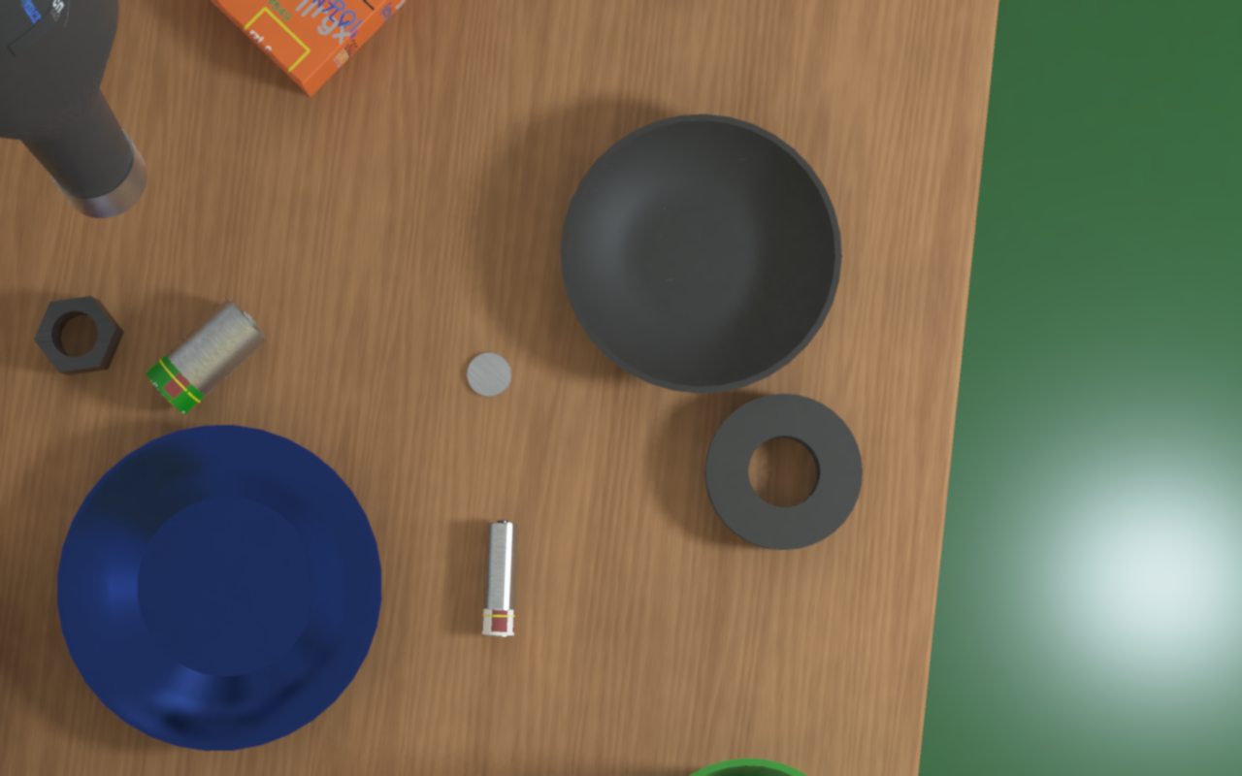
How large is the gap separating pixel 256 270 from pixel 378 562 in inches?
5.78

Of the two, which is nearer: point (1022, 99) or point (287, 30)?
point (287, 30)

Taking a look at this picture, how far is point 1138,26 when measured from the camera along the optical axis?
1.64 metres

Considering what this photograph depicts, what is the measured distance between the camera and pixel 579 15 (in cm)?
100.5

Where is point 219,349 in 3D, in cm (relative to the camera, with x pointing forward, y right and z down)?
(96.8, -17.8, -1.7)

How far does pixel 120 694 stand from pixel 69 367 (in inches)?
5.80

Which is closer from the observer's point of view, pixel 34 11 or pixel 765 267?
pixel 34 11

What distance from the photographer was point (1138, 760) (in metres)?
1.60

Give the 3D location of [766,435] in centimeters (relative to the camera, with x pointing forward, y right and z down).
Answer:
(97.1, 6.5, 2.1)

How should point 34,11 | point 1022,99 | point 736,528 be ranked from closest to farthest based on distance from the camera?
1. point 34,11
2. point 736,528
3. point 1022,99

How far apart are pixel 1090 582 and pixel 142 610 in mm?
843

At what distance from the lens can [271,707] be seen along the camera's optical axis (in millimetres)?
967

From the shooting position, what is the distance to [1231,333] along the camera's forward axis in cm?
162.2

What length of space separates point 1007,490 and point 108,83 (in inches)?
32.73

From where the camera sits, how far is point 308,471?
971 mm

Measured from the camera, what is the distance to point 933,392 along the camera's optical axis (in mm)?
992

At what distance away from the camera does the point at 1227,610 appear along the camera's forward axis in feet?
5.27
